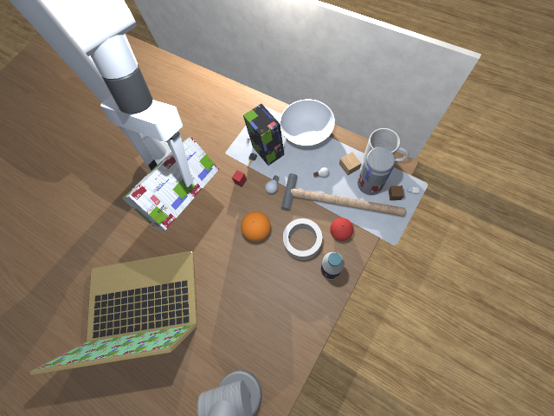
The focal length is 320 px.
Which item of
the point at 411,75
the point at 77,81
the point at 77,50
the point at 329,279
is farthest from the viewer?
the point at 77,81

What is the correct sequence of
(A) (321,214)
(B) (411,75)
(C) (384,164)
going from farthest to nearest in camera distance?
(B) (411,75)
(A) (321,214)
(C) (384,164)

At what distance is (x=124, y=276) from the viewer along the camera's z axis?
901 millimetres

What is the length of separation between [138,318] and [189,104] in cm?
70.9

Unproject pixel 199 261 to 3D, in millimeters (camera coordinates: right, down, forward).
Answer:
(-221, 152, 909)

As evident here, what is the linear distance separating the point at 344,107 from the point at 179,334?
1152 mm

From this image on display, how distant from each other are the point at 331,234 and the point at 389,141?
328 millimetres

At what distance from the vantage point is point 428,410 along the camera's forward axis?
1.358m

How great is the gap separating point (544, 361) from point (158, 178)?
1.751 m

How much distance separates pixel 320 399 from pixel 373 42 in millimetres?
1447

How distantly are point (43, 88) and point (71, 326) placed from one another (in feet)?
2.942

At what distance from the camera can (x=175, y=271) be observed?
2.927ft

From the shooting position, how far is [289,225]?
0.872 metres

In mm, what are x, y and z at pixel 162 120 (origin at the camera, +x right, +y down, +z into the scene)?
(-167, -128, 462)

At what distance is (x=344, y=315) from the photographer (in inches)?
59.95

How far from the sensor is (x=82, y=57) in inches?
25.61

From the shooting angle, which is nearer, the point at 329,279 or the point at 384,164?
the point at 384,164

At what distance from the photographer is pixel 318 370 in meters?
1.449

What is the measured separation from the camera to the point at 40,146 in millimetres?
1107

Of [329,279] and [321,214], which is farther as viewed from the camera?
[321,214]

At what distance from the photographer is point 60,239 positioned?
0.973 metres

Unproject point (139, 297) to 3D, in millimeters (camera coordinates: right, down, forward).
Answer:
(-377, 246, 874)
